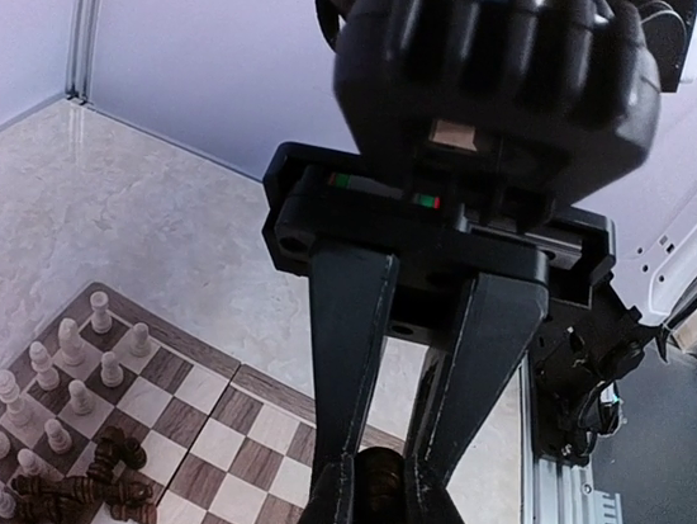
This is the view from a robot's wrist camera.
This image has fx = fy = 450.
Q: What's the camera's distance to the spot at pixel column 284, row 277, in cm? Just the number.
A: 44.9
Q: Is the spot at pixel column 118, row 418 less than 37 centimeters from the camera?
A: Yep
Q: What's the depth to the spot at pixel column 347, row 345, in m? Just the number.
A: 0.101
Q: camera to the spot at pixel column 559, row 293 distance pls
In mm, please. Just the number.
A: 119
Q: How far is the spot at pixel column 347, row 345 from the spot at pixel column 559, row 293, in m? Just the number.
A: 0.064
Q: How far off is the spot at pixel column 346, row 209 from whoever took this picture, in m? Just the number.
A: 0.109
